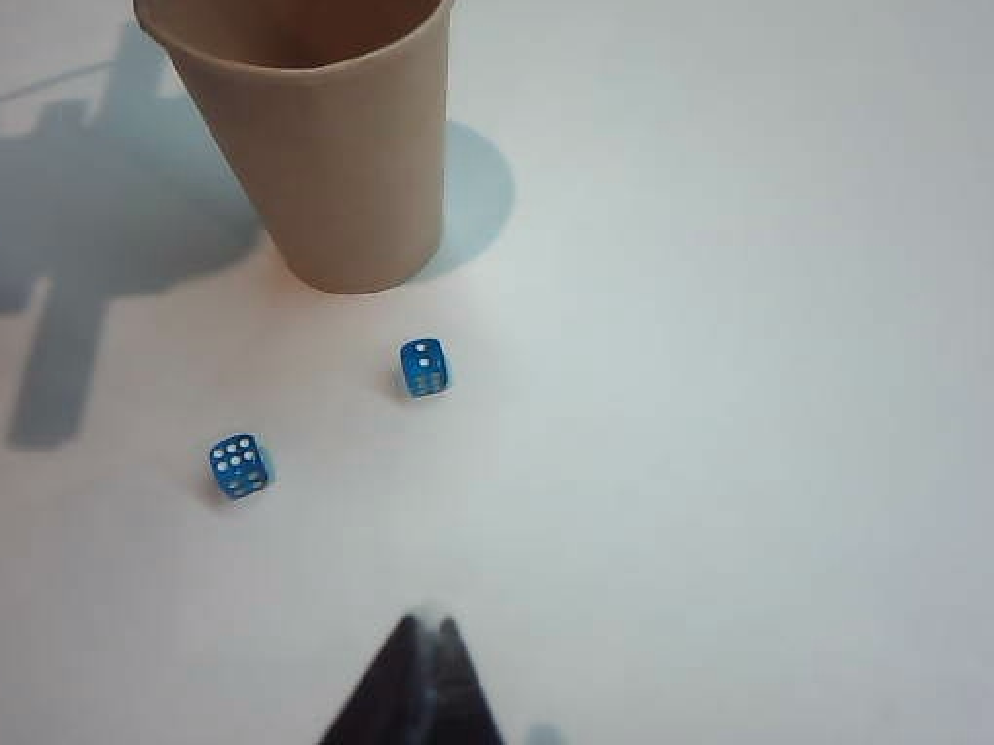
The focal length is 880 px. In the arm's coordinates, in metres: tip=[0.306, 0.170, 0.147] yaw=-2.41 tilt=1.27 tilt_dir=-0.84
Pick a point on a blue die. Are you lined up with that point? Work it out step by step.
Blue die: at (423, 359)
Going straight down, the gripper lands: below the image
Offset right in the image ≈ -0.018 m
Offset up in the image ≈ 0.105 m
Image right, in the arm's axes = (cos(yaw), sin(yaw)) = (cos(-2.41), sin(-2.41)) = (-0.744, -0.668)
Image up, in the arm's axes = (-sin(yaw), cos(yaw)) = (0.668, -0.744)
Move = offset right * image right + offset up * image up = -0.018 * (-0.744, -0.668) + 0.105 * (0.668, -0.744) = (0.084, -0.066) m
Goal = tip + move = (0.306, 0.170) + (0.084, -0.066) = (0.390, 0.104) m
Length of the move = sqrt(0.084^2 + (-0.066)^2) = 0.107 m
Lined up (within 0.02 m)? 0.107 >= 0.02, so no
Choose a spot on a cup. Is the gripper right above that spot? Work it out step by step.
Cup: at (297, 12)
Going straight down, the gripper lands: below the image
Offset right in the image ≈ -0.056 m
Offset up in the image ≈ 0.187 m
Image right, in the arm's axes = (cos(yaw), sin(yaw)) = (cos(-2.41), sin(-2.41)) = (-0.744, -0.668)
Image up, in the arm's axes = (-sin(yaw), cos(yaw)) = (0.668, -0.744)
Move = offset right * image right + offset up * image up = -0.056 * (-0.744, -0.668) + 0.187 * (0.668, -0.744) = (0.167, -0.102) m
Goal = tip + move = (0.306, 0.170) + (0.167, -0.102) = (0.473, 0.068) m
Length of the move = sqrt(0.167^2 + (-0.102)^2) = 0.196 m
Lined up (within 0.02 m)? 0.196 >= 0.02, so no
